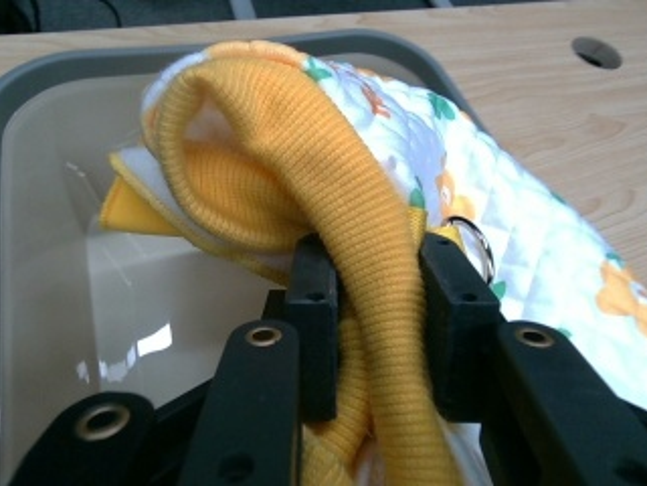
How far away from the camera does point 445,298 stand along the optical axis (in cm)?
7.5

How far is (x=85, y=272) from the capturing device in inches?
8.70

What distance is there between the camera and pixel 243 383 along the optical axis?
6.0 cm

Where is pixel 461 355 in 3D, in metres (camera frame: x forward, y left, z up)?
(0.076, -0.024, -0.019)

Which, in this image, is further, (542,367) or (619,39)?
(619,39)

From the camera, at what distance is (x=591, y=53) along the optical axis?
0.41 m

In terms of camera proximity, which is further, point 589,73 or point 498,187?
point 589,73

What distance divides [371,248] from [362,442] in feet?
0.13

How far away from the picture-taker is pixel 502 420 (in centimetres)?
7.0

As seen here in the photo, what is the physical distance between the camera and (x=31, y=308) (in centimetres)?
15.5

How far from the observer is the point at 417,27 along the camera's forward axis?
0.39 m

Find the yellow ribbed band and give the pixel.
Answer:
[377, 304]

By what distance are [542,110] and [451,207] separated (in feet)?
0.93

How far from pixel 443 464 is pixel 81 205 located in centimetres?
21.4

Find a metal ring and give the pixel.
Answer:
[476,241]

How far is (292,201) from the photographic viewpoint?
99 mm

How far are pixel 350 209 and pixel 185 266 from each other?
0.17 metres

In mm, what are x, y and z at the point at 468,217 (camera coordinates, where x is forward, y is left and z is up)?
(125, -42, 7)

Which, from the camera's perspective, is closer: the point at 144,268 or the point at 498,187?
the point at 498,187
